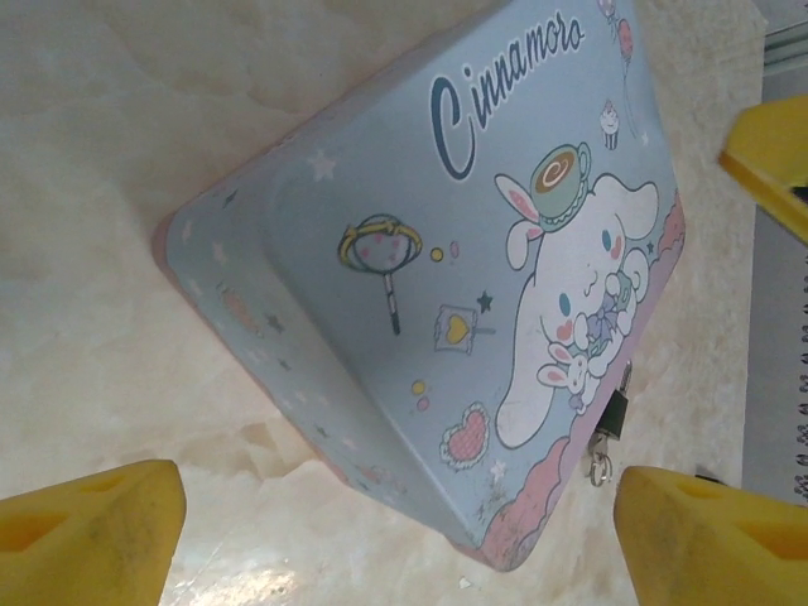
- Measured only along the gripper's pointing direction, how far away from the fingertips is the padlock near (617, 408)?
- About 18.9 cm.
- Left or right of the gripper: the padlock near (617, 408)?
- Right.
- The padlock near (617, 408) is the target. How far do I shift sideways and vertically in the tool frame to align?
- Right by 14.1 cm / down by 12.6 cm.
